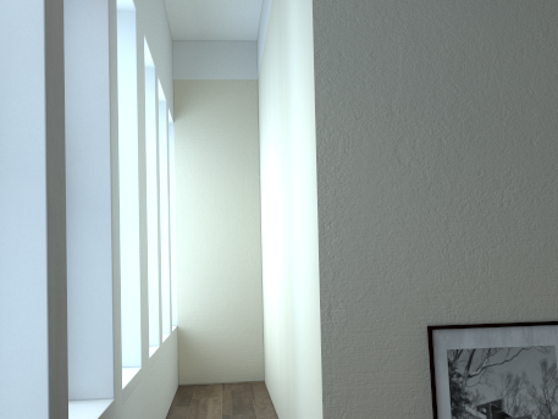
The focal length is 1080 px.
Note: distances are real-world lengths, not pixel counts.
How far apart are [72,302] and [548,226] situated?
7.64 feet

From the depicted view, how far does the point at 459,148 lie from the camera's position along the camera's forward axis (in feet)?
17.0

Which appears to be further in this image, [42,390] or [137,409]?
[137,409]

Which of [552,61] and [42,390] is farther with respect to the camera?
[552,61]

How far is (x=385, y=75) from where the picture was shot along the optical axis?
5.17m

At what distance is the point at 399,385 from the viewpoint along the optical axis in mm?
5092

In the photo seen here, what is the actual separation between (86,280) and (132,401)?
123 centimetres

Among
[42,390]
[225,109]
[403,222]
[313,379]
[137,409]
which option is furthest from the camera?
[225,109]

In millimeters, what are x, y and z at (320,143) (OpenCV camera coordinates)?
(198, -313, 5139)

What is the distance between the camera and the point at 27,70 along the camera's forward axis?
134 inches

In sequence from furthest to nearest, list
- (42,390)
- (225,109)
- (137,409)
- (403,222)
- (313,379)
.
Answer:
(225,109) > (137,409) > (313,379) > (403,222) > (42,390)

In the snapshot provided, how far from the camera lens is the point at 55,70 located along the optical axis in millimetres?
3607

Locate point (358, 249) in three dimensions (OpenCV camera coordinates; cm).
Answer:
(38, 19, 512)

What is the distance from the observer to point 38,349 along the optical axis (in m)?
3.37

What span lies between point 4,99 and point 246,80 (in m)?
9.35

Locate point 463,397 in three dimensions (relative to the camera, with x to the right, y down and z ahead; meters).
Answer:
(0.86, 0.88, 5.03)

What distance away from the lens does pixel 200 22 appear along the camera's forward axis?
11746mm

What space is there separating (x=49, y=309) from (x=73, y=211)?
200cm

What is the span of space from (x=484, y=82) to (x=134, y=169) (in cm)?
276

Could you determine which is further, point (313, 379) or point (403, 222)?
point (313, 379)

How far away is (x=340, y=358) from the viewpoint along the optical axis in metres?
5.09

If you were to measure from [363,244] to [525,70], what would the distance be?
117cm

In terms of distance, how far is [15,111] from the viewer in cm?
340
